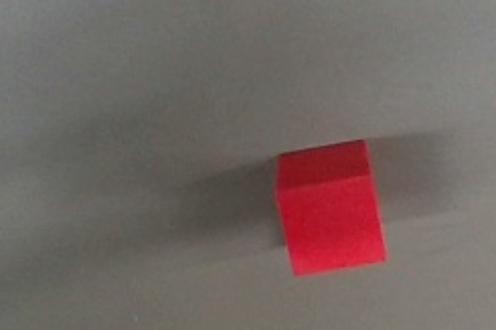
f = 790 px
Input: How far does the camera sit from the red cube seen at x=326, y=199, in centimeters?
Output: Approximately 27.9 centimeters.
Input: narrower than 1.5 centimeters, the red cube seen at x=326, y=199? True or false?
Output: false
